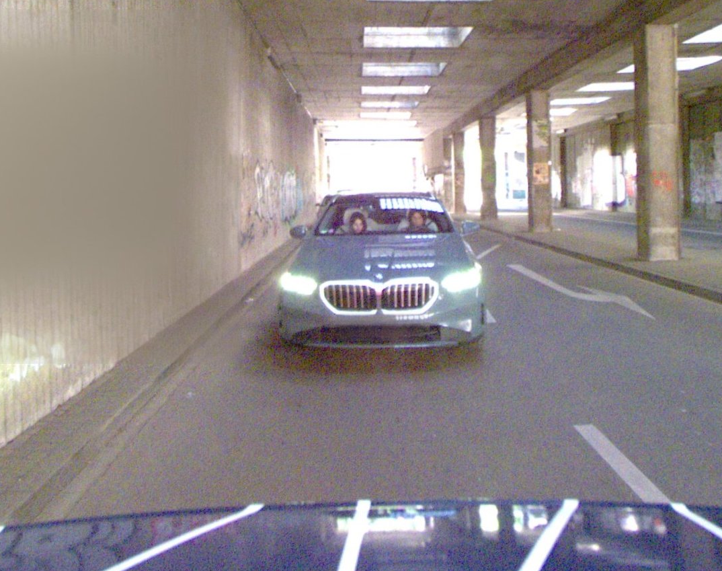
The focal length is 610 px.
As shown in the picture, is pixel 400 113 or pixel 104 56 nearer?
pixel 104 56

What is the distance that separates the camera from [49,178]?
165 inches

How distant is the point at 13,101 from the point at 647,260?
32.6 ft

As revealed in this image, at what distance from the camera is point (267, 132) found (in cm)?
1418

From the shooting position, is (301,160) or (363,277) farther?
(301,160)

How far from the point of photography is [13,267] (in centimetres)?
380

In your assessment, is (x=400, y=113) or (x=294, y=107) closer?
(x=294, y=107)

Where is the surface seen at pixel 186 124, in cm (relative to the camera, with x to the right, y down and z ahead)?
(-218, -201, 741)

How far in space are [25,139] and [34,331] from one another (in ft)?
4.10

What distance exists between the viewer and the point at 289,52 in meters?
14.1

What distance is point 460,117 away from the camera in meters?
28.2

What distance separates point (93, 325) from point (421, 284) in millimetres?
2652

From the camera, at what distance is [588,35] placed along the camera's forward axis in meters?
12.4

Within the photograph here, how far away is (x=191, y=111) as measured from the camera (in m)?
7.68

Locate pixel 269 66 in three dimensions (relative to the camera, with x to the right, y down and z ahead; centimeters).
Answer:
(-226, -532, 1431)

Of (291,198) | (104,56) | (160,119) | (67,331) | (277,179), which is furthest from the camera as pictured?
(291,198)

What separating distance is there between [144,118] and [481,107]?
20.0 metres

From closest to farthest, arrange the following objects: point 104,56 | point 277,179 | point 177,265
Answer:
point 104,56 → point 177,265 → point 277,179

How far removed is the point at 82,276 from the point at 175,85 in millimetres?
3138

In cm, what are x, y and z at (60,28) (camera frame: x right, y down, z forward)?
(-218, -186, 421)

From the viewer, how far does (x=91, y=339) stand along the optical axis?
16.1ft

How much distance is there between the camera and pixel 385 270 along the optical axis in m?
5.59

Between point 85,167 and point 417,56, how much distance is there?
11.5 metres
